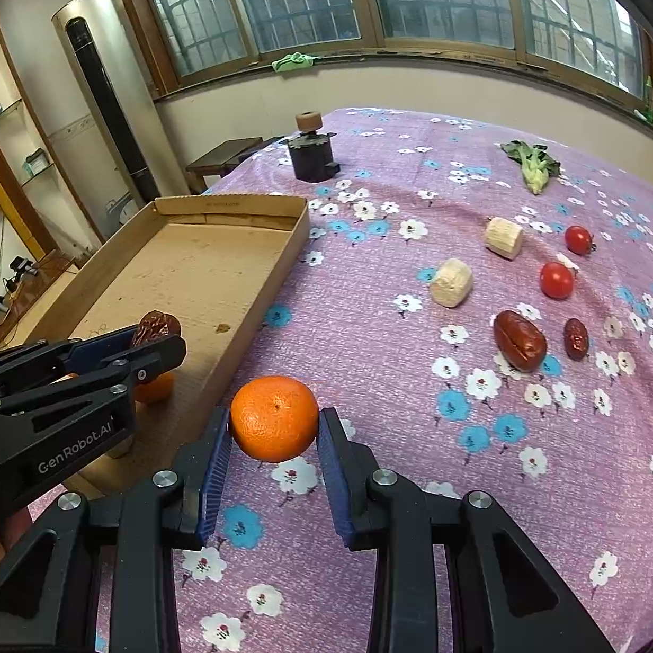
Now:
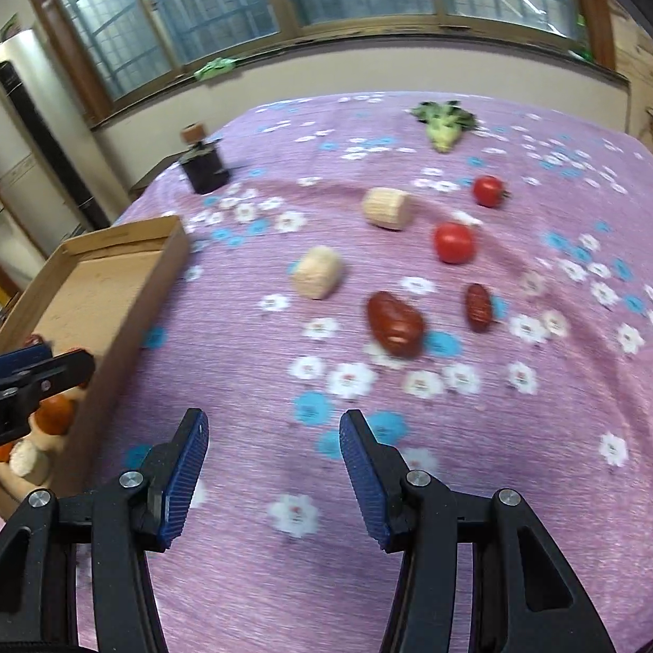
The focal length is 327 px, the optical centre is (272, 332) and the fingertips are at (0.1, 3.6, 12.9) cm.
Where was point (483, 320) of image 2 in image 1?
[582, 350]
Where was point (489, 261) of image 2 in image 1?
[580, 302]
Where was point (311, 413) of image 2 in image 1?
[452, 409]
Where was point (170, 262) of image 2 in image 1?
[296, 243]
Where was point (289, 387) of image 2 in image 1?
[432, 383]
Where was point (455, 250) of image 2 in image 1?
[559, 287]
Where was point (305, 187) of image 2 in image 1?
[424, 199]
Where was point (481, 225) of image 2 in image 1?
[577, 269]
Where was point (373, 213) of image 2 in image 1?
[494, 240]
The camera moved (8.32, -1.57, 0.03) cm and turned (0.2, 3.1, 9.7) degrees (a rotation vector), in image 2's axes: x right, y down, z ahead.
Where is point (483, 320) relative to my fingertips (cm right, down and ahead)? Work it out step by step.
In image 1: (582, 350)
Lens distortion: too large to triangulate
Estimated depth ~ 16.0 cm
Right of the camera ~ 12.2 cm
Down from the camera ~ -0.7 cm
From the fingertips = (right, down, depth) - fingertips = (12.2, -0.7, 16.0) - (0.1, 3.6, 12.9) = (12.1, -4.3, 3.1) cm
If I closed now, would that point be between the fingertips? no
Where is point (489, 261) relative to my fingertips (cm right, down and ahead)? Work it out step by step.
In image 1: (580, 302)
Lens distortion: too large to triangulate
Estimated depth ~ 19.1 cm
Right of the camera ~ 15.5 cm
Down from the camera ~ -5.0 cm
From the fingertips = (right, down, depth) - fingertips = (15.5, -5.0, 19.1) - (0.1, 3.6, 12.9) = (15.4, -8.6, 6.2) cm
If I closed now, would that point be between the fingertips? no
